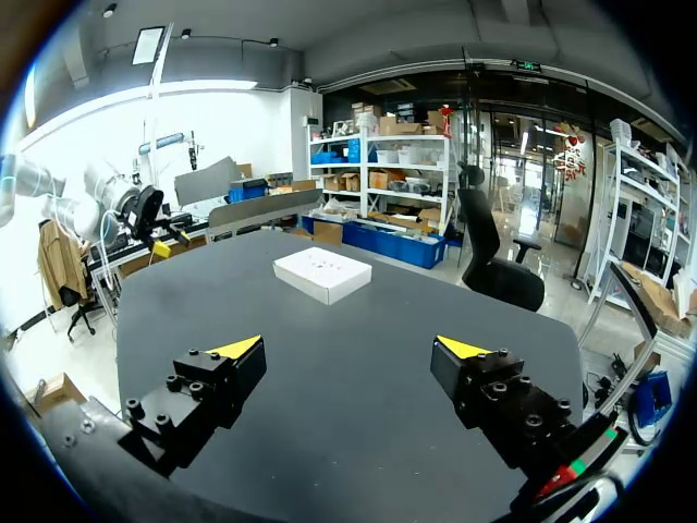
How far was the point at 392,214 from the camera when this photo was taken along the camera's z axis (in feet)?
10.219

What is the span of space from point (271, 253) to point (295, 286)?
0.845 feet

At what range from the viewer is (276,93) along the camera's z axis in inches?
121.14

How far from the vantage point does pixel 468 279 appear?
1.346m

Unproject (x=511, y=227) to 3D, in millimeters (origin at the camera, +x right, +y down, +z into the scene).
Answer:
(3121, -678, 3641)

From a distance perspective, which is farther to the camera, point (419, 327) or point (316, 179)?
point (316, 179)

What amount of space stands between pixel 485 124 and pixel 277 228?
4.434 meters

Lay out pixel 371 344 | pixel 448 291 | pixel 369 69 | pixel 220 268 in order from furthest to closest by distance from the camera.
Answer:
pixel 369 69 → pixel 220 268 → pixel 448 291 → pixel 371 344

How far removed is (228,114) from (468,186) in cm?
346.3

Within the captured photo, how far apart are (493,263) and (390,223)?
1736 millimetres

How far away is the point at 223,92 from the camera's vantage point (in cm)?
241.5

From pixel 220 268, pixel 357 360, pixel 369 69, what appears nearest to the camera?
pixel 357 360

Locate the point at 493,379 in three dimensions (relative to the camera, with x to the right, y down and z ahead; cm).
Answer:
(5.2, 4.3, 6.4)

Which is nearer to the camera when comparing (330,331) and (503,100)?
(330,331)

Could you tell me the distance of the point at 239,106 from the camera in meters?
2.704

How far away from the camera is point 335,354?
0.326 meters

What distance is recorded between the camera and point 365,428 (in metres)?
0.211

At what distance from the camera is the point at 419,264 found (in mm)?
2381

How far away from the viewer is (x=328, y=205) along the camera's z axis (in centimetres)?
349.4

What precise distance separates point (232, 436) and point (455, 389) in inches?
10.17

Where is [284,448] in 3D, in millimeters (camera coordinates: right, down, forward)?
(-72, 203, 181)

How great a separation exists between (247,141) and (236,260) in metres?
3.331

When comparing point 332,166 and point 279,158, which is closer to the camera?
point 332,166
